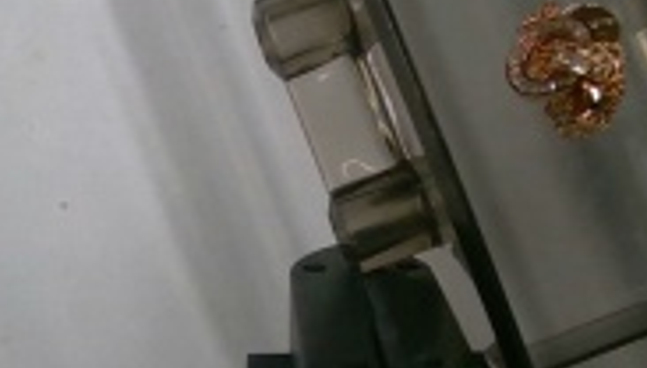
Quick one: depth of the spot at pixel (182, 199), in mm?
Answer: That's 137 mm.
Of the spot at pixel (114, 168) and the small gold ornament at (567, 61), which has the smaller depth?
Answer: The small gold ornament at (567, 61) is closest.
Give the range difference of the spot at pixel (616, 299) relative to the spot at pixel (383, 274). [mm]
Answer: Roughly 42 mm farther from the camera.
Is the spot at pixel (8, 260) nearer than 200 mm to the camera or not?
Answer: Yep.
